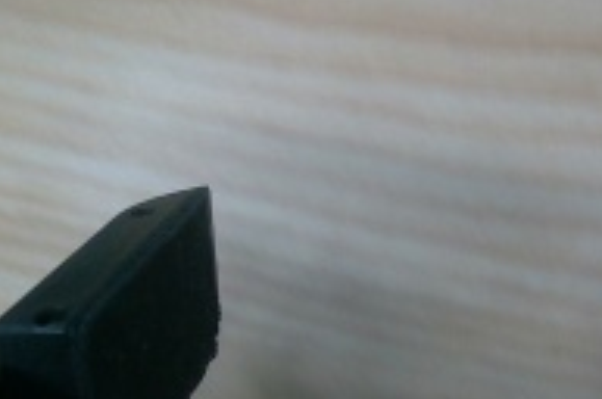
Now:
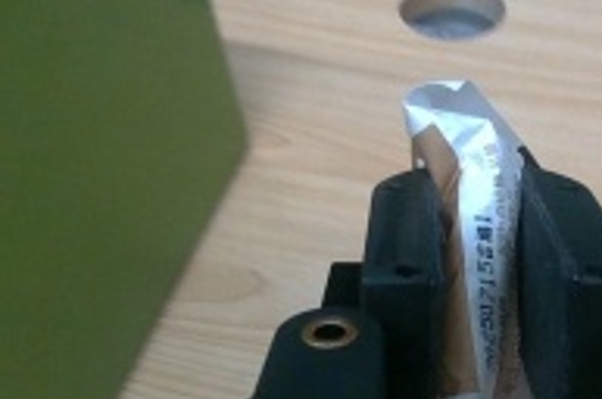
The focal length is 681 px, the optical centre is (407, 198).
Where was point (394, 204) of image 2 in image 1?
on the gripper
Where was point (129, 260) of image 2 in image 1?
out of view
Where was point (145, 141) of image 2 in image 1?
out of view
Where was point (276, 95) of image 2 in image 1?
out of view
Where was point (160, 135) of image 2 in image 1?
out of view
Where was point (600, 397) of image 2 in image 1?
on the gripper
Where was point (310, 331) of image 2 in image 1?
on the gripper
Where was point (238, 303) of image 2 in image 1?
out of view
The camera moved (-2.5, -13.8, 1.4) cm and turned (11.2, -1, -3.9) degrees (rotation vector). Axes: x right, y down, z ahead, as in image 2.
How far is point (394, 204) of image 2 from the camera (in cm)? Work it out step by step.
In image 1: it moves with the camera, so can't triangulate
Depth by eye ≈ 9.5 cm
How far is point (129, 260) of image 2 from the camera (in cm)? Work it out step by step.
In image 1: out of view, so can't triangulate
Depth by eye ≈ 19.2 cm
